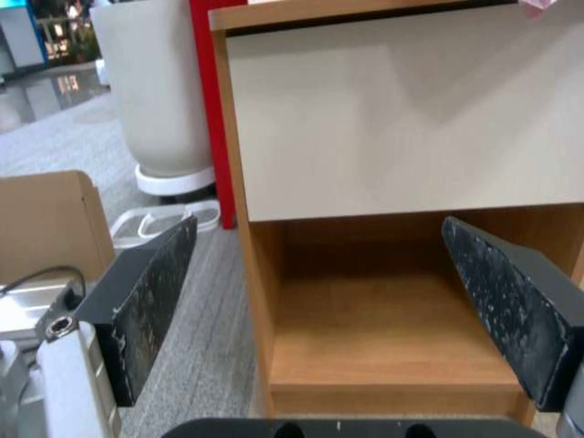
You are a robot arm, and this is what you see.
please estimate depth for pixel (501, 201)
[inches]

About 12.3 inches.

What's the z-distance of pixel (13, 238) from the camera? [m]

Depth: 0.728 metres.

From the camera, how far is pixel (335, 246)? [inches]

I'd estimate 26.3 inches.

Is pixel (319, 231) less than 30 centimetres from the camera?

no

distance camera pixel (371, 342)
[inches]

Its depth is about 18.5 inches.

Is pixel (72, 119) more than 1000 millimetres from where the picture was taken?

yes

